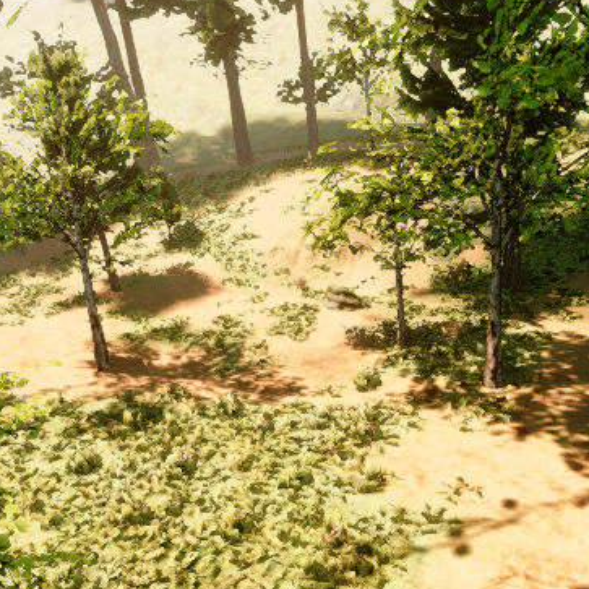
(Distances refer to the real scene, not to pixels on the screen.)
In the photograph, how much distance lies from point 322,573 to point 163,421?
19.7 ft

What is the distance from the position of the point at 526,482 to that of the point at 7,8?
99383 mm

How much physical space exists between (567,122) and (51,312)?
19501mm

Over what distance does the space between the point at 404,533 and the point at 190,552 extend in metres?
3.18

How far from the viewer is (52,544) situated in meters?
7.46

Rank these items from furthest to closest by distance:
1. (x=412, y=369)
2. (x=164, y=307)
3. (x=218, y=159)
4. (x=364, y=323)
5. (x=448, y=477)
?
1. (x=218, y=159)
2. (x=164, y=307)
3. (x=364, y=323)
4. (x=412, y=369)
5. (x=448, y=477)

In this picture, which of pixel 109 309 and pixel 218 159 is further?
pixel 218 159

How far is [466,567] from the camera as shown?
6742 millimetres

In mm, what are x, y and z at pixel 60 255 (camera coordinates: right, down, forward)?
(-12228, -1948, 26684)

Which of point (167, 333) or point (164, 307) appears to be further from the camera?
point (164, 307)

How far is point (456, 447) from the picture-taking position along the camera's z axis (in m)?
9.77

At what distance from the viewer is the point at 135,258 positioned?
81.4ft

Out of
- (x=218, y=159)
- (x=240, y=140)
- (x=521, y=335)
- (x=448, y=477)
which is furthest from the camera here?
(x=218, y=159)

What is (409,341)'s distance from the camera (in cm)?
1524

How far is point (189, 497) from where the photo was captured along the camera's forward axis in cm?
870

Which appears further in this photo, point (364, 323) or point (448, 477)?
point (364, 323)

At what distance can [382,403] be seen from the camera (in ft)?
39.1

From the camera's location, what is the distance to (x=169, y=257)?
24.6m

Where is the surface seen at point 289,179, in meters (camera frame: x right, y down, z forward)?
(-0.37, -5.80, 28.16)

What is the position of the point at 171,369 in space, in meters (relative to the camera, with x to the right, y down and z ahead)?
(-3.65, 2.22, 14.84)

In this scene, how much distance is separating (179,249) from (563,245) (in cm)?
1599

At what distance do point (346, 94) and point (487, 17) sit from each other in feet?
102

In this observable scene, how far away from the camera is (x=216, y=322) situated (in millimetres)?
17562
